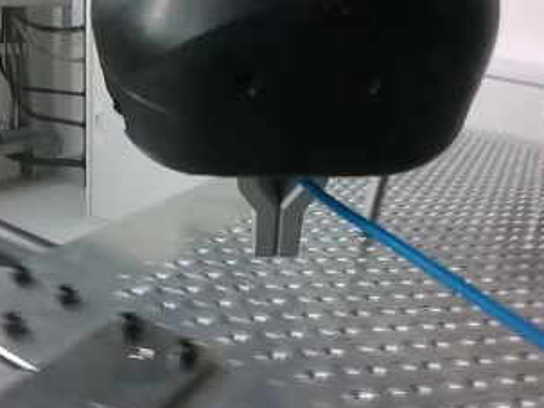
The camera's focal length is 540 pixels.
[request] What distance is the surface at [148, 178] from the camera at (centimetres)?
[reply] About 167.9 cm.
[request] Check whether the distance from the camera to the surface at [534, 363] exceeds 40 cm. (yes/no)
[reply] no
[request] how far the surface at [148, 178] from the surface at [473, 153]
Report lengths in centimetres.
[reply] Roughly 120.3 cm.
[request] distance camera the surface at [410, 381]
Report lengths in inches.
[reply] 9.4 in.
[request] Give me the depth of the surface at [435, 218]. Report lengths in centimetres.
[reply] Around 43.3 cm.
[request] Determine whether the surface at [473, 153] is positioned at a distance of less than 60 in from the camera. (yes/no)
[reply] yes
